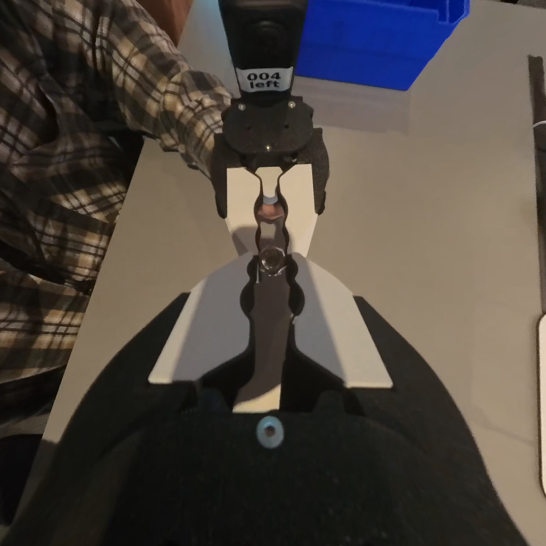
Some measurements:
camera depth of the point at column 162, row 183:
33 centimeters.
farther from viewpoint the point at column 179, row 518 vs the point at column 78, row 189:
The point at column 78, row 189.
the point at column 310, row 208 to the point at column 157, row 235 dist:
23 centimeters.
